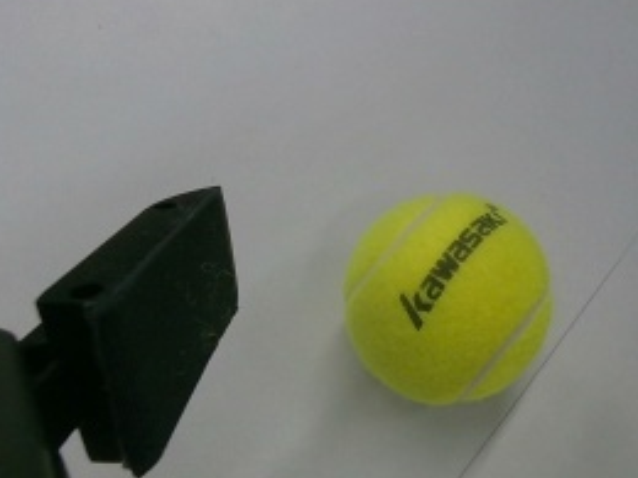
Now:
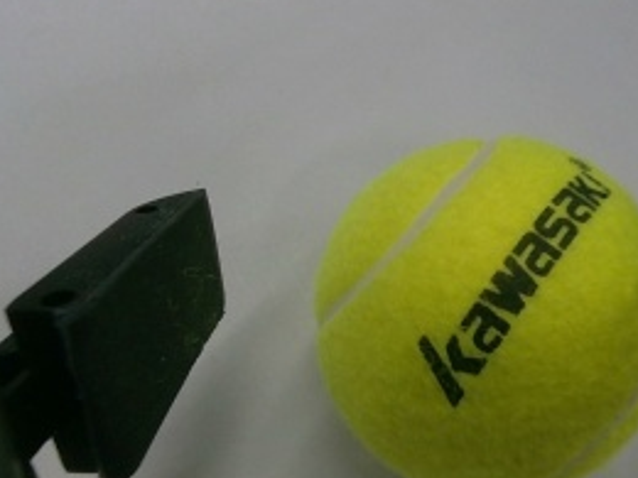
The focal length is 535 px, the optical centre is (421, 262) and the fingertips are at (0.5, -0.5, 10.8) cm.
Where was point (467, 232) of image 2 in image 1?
[424, 240]
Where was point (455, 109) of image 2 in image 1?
[434, 178]
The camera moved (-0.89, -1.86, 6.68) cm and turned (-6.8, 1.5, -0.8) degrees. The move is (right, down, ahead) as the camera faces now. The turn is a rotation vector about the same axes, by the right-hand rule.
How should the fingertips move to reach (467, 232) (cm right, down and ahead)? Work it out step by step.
Match in image 1: (424, 240)
Lens distortion: small
Without the rotation = (424, 240) rotated by (6.8, -1.5, 0.8) degrees = (411, 176)
Parallax in x = 411 - 467 = -56 px
Pixels from centre = 411 - 421 = -10 px
Depth = (focal length * move right - pixels from centre * move ahead) / parallax = (535 * (-0.89) - (-10) * 6.68) / (-56) = (-476.15 - (-66.8)) / (-56) = -409.35 / (-56) = 7.3 cm
Right of the camera = (x - centre x) * depth / focal length = (467 - 421) * 7.3 / 535 = 0.6 cm
Down from the camera = (y - centre y) * depth / focal length = (232 - 262) * 7.3 / 535 = -0.4 cm
Offset = (right, down, depth) - fingertips = (0.6, -0.4, 7.3) - (0.5, -0.5, 10.8) = (0.1, 0.1, -3.5) cm
Is that point where the fingertips would close? maybe
